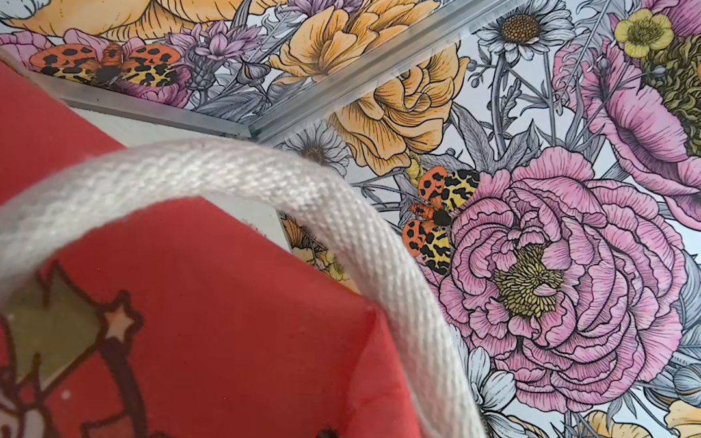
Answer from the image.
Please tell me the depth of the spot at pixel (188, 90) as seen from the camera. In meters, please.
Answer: 0.552 meters.
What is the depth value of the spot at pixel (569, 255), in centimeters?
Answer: 62.6 centimeters.
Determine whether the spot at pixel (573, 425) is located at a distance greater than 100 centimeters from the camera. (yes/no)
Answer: No.
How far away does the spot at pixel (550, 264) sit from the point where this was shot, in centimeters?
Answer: 63.5 centimeters.
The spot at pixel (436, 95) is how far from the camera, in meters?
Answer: 0.674 meters.
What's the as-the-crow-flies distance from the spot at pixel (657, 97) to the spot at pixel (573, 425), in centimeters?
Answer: 44.0 centimeters.
